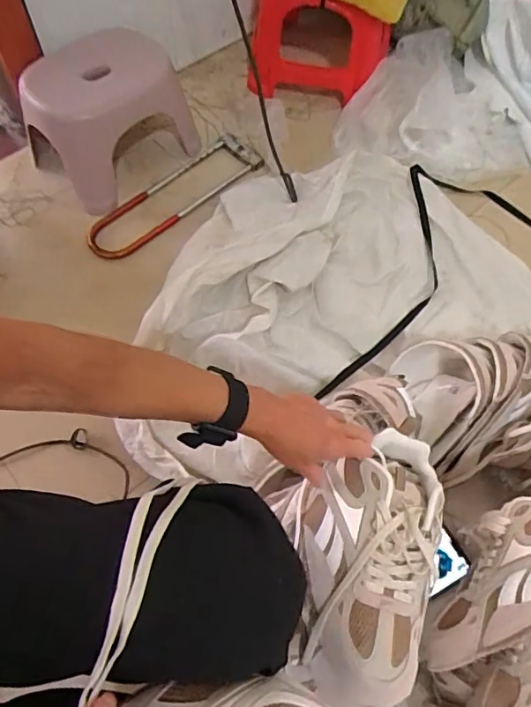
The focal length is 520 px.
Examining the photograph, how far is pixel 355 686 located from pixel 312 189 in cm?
84.4

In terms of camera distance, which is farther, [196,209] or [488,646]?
[196,209]

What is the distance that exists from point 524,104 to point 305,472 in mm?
1093

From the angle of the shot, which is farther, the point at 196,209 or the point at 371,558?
the point at 196,209

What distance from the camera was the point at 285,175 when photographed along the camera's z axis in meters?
1.040

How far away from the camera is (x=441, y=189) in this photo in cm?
107.5

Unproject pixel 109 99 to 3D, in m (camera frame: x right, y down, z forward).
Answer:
(-0.287, -0.469, 0.951)

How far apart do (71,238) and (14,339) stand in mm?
795

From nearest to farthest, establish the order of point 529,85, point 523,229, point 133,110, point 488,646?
point 488,646 < point 133,110 < point 523,229 < point 529,85

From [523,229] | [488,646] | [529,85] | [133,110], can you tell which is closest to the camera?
[488,646]

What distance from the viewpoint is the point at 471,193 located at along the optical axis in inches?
42.68

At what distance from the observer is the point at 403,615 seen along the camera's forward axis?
482 millimetres

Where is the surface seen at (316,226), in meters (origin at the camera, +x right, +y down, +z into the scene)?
(0.092, -0.229, 0.933)

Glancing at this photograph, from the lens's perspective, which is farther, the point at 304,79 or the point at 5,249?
the point at 304,79

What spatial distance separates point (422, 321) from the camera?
0.927 meters

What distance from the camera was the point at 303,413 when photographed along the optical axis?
1.602ft

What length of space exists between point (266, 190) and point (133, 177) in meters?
0.282

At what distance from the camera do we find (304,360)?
0.860 m

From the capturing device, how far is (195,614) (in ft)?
1.119

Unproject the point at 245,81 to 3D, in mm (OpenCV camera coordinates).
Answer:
(-46, -630, 1193)

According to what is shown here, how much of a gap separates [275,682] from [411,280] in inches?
29.31

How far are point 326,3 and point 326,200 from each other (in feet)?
1.276

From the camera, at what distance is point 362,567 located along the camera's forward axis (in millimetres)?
493
